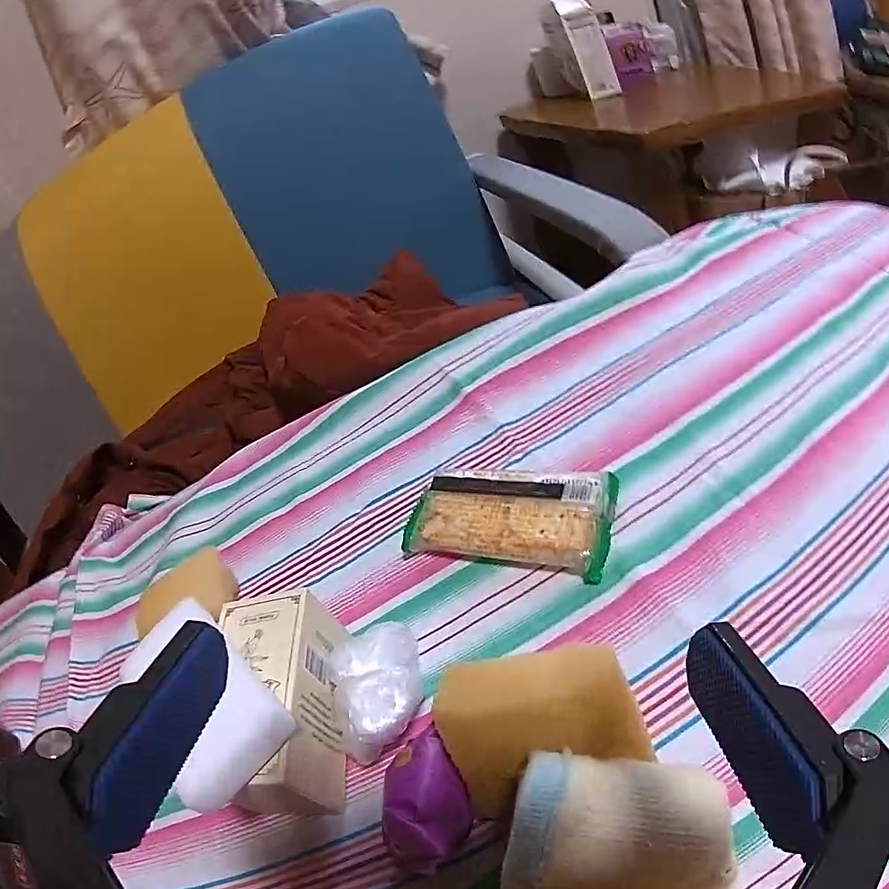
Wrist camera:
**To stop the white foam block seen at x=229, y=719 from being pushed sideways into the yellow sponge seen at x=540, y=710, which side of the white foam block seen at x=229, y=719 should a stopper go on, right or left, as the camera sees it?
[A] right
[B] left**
A

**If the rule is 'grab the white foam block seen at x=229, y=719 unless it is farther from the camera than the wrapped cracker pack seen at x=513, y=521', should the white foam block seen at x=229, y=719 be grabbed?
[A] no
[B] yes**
B

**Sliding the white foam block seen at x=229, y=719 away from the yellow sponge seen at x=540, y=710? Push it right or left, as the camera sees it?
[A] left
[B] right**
A

